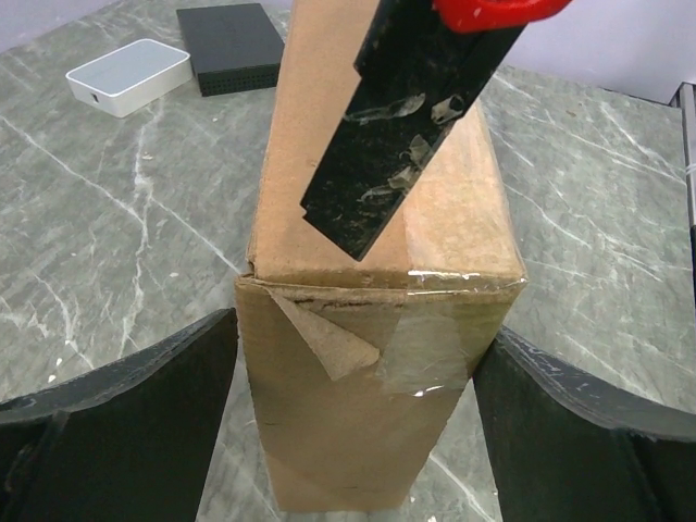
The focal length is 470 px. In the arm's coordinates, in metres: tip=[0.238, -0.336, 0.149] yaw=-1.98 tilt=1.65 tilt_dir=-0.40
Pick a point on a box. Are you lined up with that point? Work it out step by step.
Box: at (368, 332)
Spot straight below the gripper: (346, 472)
Offset right in the image ≈ 0.003 m
Offset up in the image ≈ -0.028 m, ignoring height (the point only appears above the landing spot because of the viewpoint)
Image right, in the arm's axes = (cos(yaw), sin(yaw)) = (cos(-1.98), sin(-1.98)) = (-0.398, -0.917)
Image up, in the arm's axes = (-sin(yaw), cos(yaw)) = (0.917, -0.398)
Move = offset right × image right + offset up × image up = 0.003 × (-0.398, -0.917) + (-0.028) × (0.917, -0.398) = (-0.027, 0.008) m
Goal = tip + move = (0.238, -0.336) + (-0.027, 0.008) = (0.211, -0.328) m
Distance to move = √((-0.027)² + 0.008²) = 0.028 m
Lined up (within 0.02 m)? 0.028 ≥ 0.02, so no
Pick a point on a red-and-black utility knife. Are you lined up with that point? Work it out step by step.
Red-and-black utility knife: at (438, 42)
Spot straight below the gripper: (346, 472)
Offset right in the image ≈ 0.009 m
Offset up in the image ≈ -0.029 m, ignoring height (the point only appears above the landing spot because of the viewpoint)
Image right, in the arm's axes = (cos(yaw), sin(yaw)) = (cos(-1.98), sin(-1.98)) = (-0.398, -0.917)
Image up, in the arm's axes = (-sin(yaw), cos(yaw)) = (0.917, -0.398)
Move = offset right × image right + offset up × image up = 0.009 × (-0.398, -0.917) + (-0.029) × (0.917, -0.398) = (-0.030, 0.003) m
Goal = tip + move = (0.238, -0.336) + (-0.030, 0.003) = (0.208, -0.333) m
Distance to move = √((-0.030)² + 0.003²) = 0.030 m
Lined up (within 0.02 m)? 0.030 ≥ 0.02, so no
